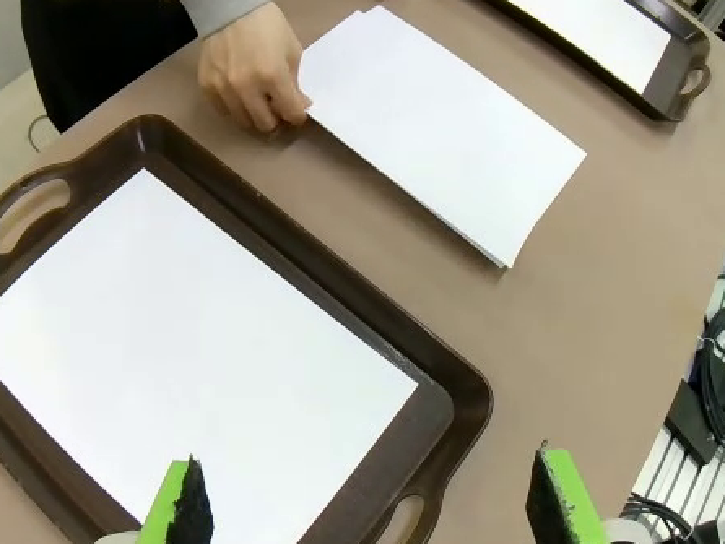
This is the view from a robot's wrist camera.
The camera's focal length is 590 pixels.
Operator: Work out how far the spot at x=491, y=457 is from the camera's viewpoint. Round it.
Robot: Approx. 44 cm
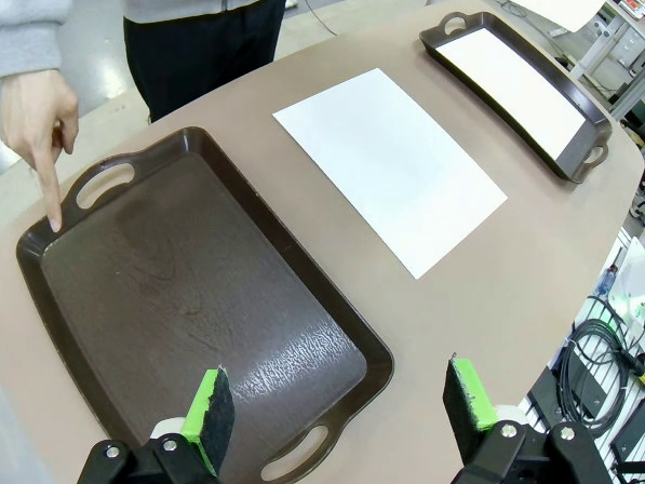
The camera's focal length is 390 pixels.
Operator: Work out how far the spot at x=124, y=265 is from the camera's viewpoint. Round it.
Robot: Approx. 41 cm
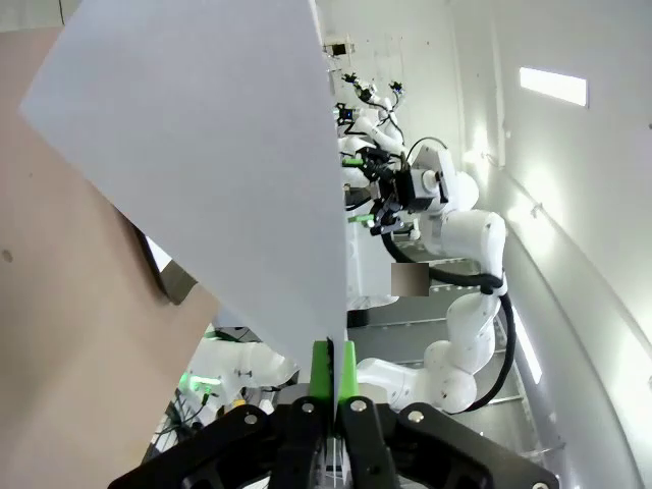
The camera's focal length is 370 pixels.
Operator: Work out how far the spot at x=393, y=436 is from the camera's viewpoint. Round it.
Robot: Approx. 9 cm
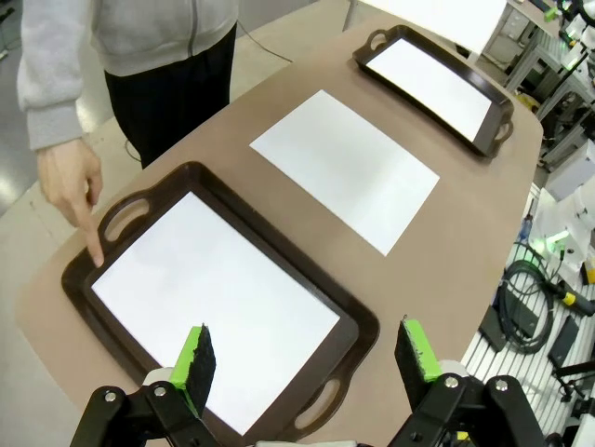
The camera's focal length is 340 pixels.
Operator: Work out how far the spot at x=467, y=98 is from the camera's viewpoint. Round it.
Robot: Approx. 72 cm
